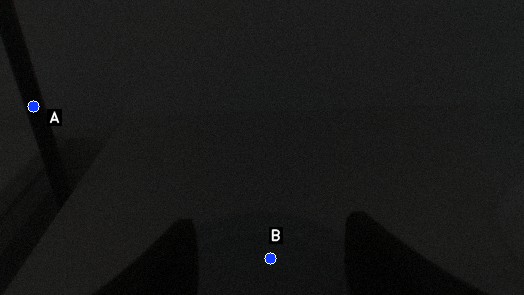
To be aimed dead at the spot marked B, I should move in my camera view down.
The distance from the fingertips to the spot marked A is 0.378m.
